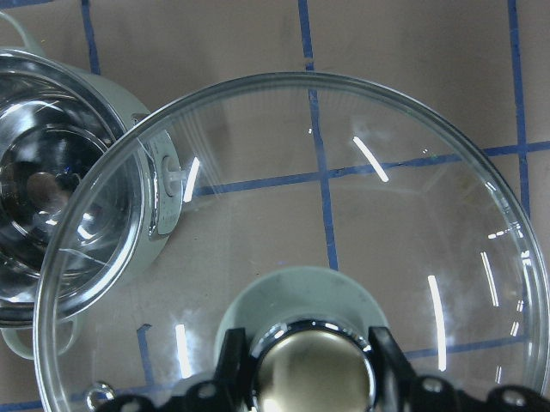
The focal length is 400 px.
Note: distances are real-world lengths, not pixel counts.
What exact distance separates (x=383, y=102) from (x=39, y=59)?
28.7cm

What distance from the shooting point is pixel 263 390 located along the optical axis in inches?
5.29

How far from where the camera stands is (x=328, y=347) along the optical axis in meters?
0.138

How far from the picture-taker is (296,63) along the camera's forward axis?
0.450 m

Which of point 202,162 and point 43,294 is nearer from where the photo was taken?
point 43,294

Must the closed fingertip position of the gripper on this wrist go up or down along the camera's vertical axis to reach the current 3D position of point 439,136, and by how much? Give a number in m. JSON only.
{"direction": "up", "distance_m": 0.094}

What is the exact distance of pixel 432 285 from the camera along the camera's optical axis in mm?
469

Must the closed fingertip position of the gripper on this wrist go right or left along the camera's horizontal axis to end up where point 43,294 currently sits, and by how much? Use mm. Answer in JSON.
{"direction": "left", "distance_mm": 125}

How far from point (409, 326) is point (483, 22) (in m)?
0.364

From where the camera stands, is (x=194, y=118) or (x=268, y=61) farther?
(x=268, y=61)

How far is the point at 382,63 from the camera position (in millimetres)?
451

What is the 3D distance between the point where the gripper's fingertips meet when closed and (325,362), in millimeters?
24

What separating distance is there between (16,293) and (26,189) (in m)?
0.114

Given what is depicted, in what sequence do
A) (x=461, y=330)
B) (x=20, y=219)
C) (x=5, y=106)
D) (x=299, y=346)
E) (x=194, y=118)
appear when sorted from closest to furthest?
(x=299, y=346) < (x=194, y=118) < (x=5, y=106) < (x=20, y=219) < (x=461, y=330)

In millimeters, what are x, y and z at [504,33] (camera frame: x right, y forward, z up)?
(255, 449, 193)

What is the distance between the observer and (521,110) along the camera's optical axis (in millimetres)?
459

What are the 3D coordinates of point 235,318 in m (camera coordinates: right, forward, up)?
(-0.018, 0.162, -0.047)

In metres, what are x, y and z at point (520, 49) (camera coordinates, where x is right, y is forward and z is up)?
(0.274, 0.451, 0.176)

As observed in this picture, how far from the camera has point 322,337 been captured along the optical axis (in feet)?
0.455

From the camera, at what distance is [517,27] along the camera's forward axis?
17.63 inches

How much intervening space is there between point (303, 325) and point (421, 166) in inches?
14.07

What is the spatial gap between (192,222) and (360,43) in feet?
0.934

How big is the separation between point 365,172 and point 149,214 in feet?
0.817

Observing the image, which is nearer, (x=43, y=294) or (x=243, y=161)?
(x=43, y=294)

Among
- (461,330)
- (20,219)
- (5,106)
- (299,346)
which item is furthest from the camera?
(461,330)

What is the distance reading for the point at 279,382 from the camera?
13.5 centimetres

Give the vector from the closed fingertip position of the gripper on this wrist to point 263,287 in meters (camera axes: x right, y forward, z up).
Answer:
(-0.018, 0.010, 0.024)
